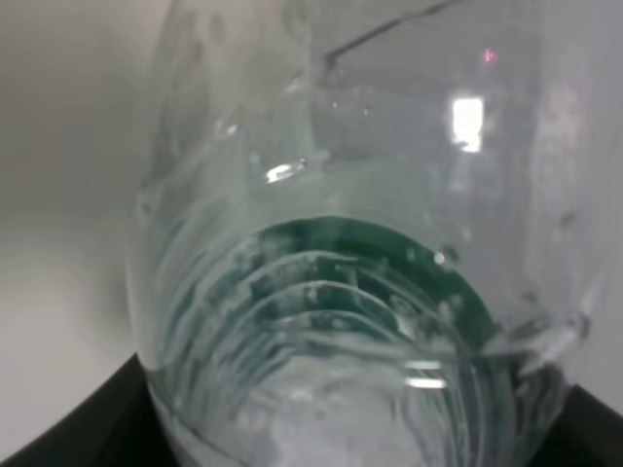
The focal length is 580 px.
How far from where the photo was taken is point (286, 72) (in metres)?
0.254

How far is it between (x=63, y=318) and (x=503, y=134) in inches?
8.08

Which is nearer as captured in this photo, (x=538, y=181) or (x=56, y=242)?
(x=56, y=242)

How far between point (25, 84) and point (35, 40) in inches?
0.69

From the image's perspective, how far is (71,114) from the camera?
0.223 meters

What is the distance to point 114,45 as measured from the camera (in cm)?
23.6

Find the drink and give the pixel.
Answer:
[340, 292]

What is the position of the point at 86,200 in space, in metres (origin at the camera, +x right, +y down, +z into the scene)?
(-0.084, -0.014, 0.221)

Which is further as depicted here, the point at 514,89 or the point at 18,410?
the point at 514,89

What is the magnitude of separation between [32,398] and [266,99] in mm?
145

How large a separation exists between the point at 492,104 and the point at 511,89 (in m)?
0.012

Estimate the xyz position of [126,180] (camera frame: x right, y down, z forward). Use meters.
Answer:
(-0.072, -0.022, 0.233)

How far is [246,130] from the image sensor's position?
24.7cm

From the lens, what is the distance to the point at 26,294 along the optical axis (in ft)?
0.652

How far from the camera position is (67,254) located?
0.213 m

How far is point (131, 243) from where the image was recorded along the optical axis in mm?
226

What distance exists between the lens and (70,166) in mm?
220
